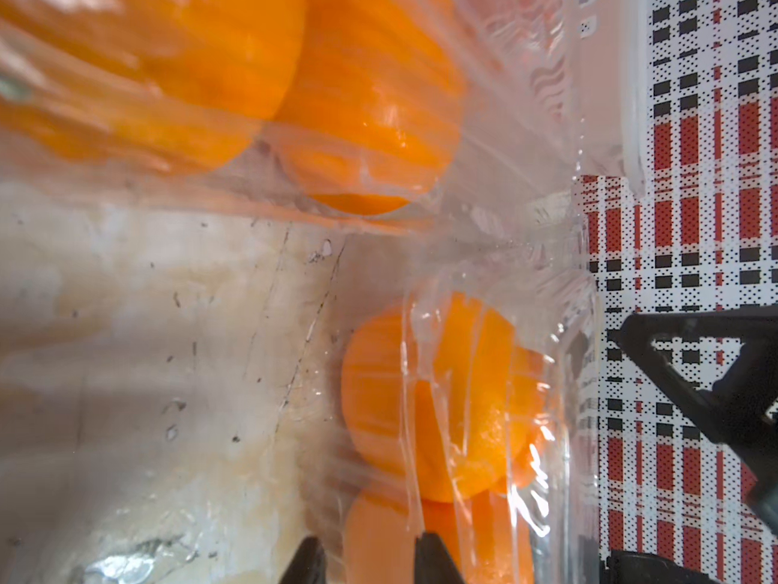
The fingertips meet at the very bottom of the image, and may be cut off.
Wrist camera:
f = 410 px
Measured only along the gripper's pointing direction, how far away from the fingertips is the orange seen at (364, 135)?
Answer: About 63 mm.
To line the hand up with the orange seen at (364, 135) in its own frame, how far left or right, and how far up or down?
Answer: Left: 1 mm; up: 82 mm.
